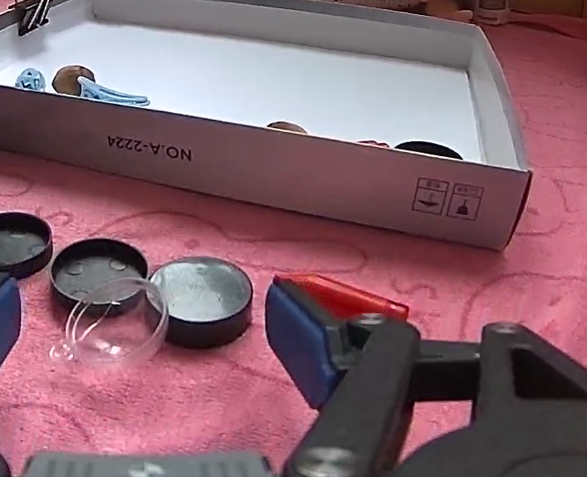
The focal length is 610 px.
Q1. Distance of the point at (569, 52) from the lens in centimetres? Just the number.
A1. 50.6

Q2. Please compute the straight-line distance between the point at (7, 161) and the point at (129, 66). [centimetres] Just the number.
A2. 13.4

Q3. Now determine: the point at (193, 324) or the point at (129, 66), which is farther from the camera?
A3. point at (129, 66)

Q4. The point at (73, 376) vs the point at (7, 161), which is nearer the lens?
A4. point at (73, 376)

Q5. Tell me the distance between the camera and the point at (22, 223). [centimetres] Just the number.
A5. 21.3

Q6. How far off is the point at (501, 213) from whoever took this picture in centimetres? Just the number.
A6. 23.1

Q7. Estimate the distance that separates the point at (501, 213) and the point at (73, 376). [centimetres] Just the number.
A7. 16.3

